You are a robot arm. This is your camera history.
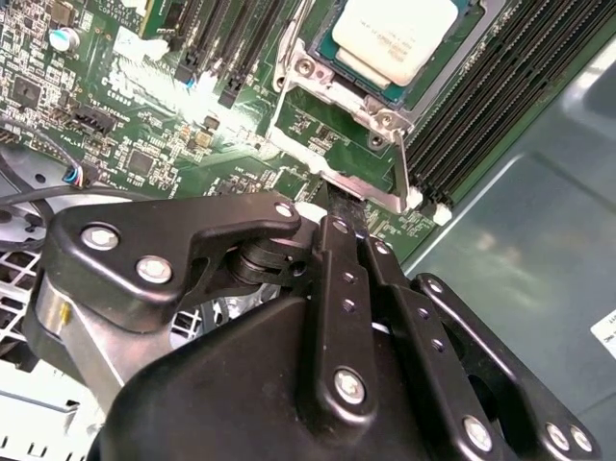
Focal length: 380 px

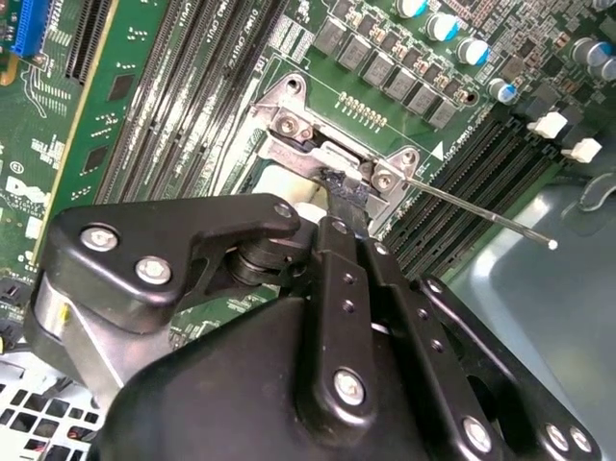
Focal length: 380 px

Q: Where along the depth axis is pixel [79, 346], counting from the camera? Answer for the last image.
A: 67 mm
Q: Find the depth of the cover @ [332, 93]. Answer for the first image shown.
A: 178 mm
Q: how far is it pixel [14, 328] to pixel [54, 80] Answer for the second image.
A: 141 mm
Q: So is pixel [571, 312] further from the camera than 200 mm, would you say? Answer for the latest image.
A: nope
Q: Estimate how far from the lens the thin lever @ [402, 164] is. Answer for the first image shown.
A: 193 mm
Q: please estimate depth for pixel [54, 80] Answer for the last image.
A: 140 mm
